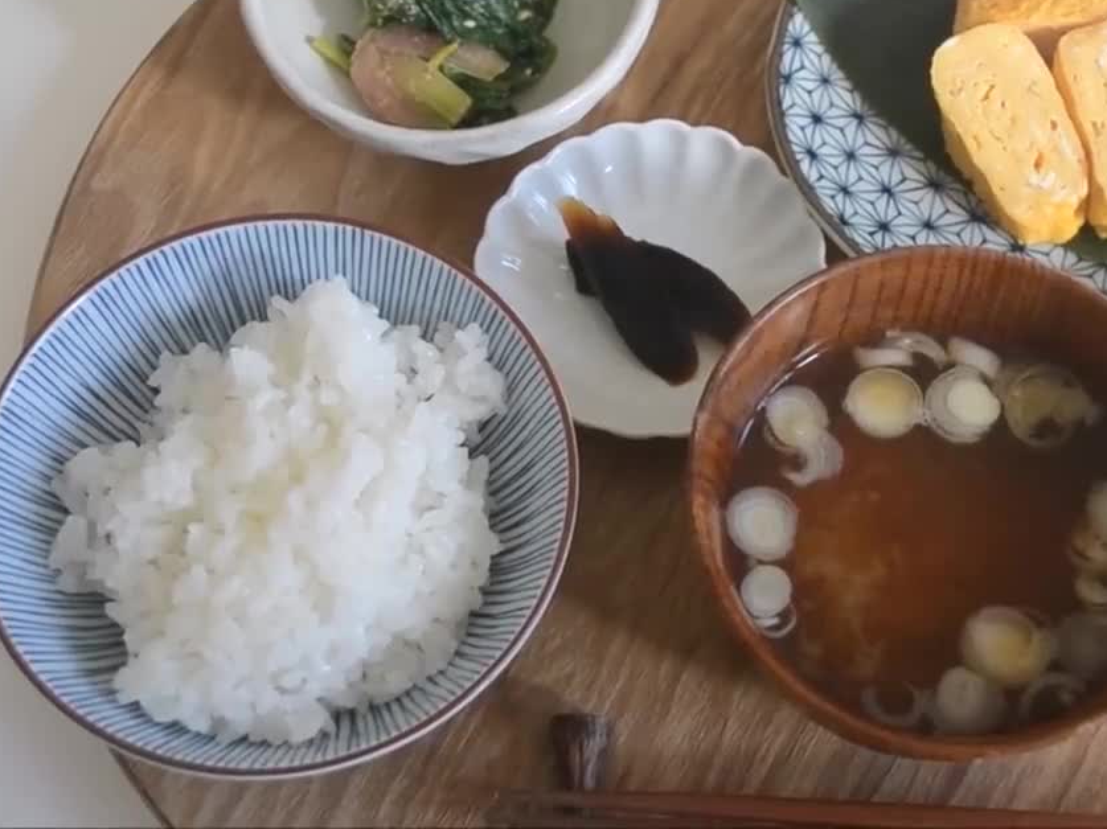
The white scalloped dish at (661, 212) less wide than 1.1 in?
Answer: no
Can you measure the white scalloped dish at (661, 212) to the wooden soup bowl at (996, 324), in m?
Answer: approx 0.092 m
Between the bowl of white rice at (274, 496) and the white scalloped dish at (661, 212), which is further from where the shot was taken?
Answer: I'd go with the white scalloped dish.
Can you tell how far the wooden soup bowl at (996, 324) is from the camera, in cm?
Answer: 38.9 cm, roughly.
